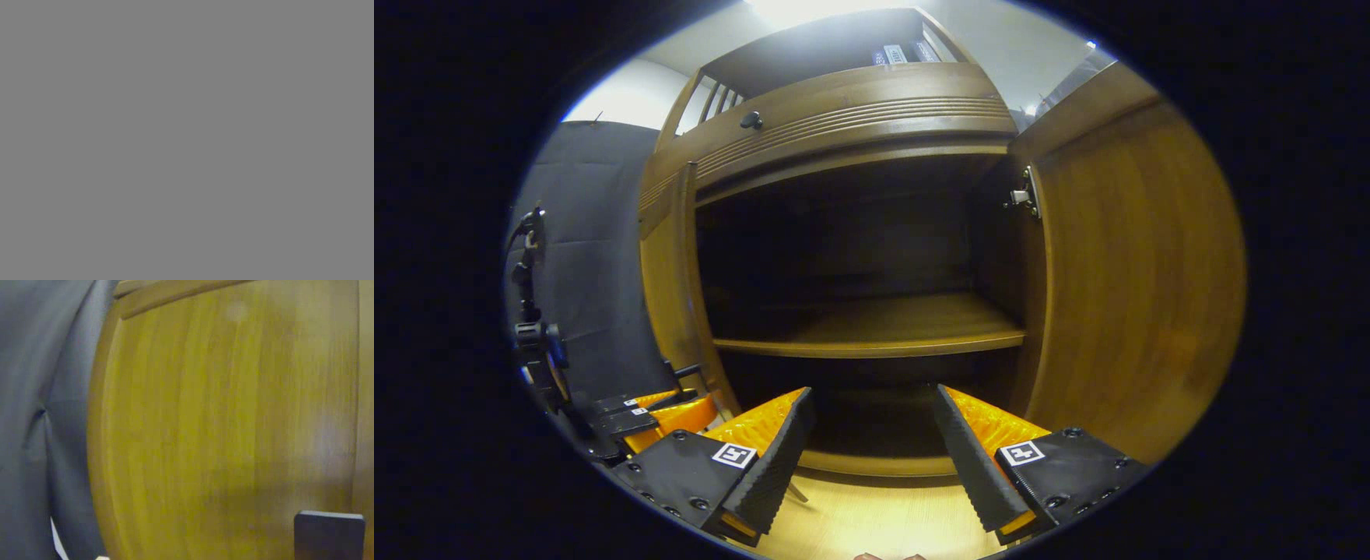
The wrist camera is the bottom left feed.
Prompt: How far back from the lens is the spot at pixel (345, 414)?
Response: Roughly 11.7 centimetres.

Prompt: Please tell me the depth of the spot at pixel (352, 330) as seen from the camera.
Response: Roughly 11.5 centimetres.

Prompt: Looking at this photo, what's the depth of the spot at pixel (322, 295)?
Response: Roughly 12.5 centimetres.

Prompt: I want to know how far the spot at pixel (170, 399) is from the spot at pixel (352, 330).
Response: Roughly 12.0 centimetres.

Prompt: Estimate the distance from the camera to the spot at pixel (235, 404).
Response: Roughly 15.2 centimetres.

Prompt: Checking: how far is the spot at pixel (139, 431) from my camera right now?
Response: Roughly 20.1 centimetres.

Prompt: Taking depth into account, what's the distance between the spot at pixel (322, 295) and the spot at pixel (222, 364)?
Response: Roughly 7.3 centimetres.

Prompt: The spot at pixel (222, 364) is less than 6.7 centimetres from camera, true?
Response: Nope.

